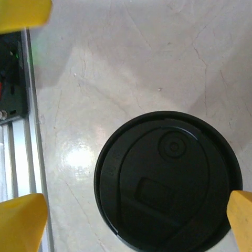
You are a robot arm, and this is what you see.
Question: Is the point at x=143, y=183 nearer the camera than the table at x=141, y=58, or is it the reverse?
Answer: point at x=143, y=183

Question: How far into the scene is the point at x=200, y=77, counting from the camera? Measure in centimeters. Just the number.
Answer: 23.8

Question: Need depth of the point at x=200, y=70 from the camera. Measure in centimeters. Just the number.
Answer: 23.9

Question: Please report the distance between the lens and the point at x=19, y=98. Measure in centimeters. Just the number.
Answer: 30.0

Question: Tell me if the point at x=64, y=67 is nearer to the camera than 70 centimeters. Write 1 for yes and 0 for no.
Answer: 1

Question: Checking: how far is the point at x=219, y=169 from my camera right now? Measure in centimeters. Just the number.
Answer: 11.4

